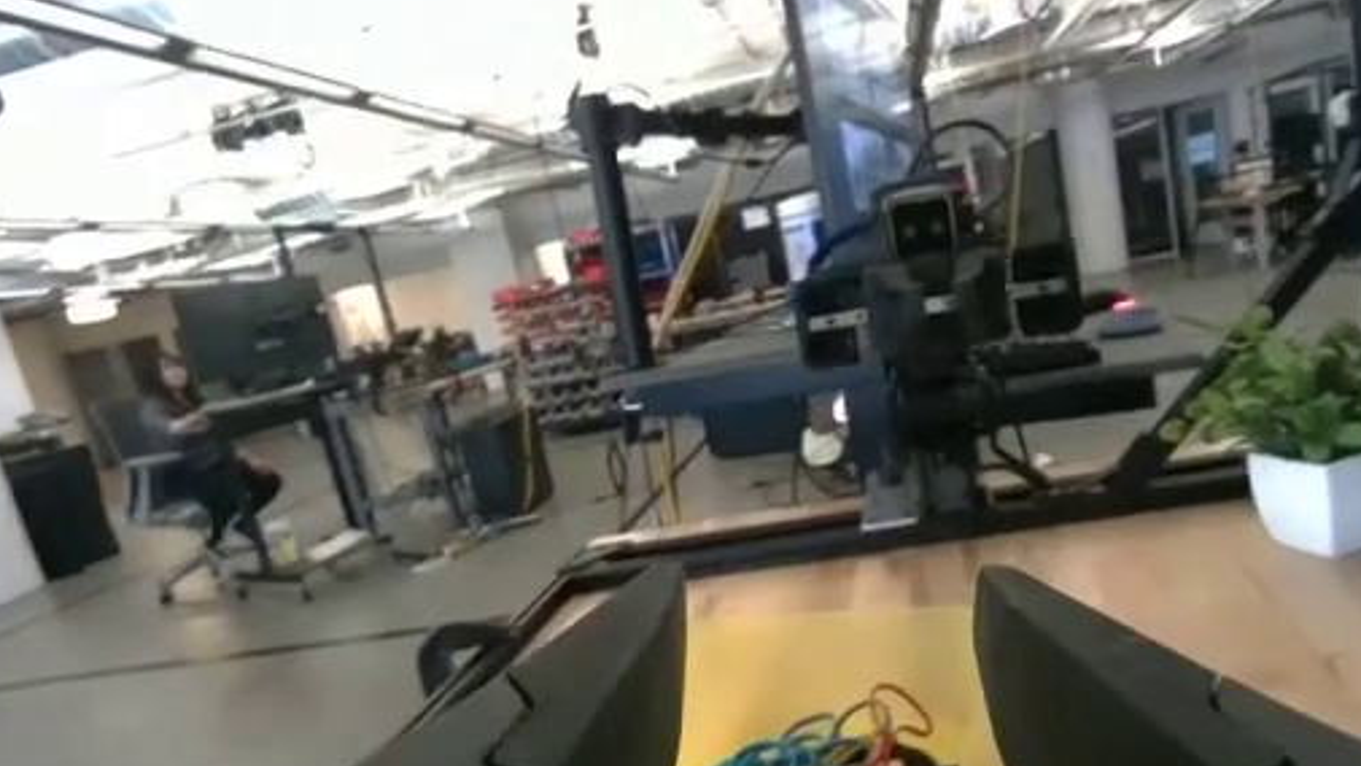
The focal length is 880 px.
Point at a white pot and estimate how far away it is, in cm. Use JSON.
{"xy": [1330, 505], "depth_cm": 52.4}
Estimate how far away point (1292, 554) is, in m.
0.55
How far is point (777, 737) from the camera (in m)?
0.46
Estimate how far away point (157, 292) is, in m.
4.29
